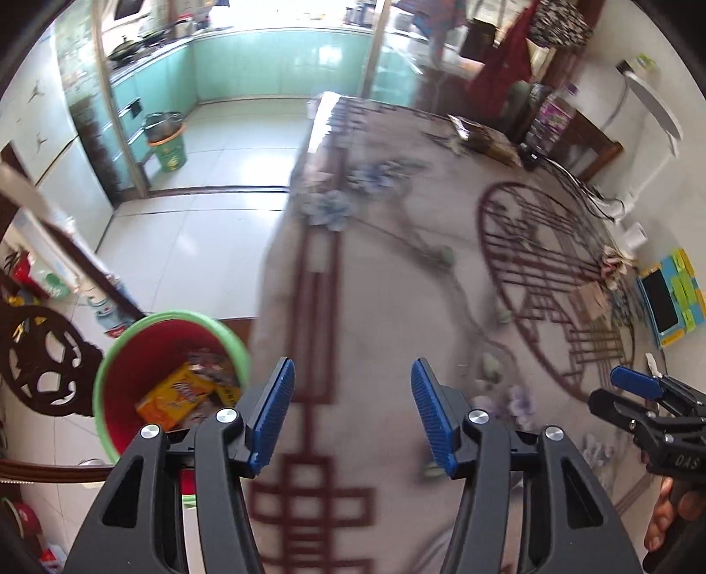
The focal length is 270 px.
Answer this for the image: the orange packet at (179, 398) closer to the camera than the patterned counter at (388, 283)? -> Nope.
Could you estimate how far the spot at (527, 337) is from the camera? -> 26.9 cm.
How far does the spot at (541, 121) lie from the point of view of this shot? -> 37.8 cm.
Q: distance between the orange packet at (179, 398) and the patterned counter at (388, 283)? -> 34.6 cm.
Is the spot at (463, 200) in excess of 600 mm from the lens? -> Nope.
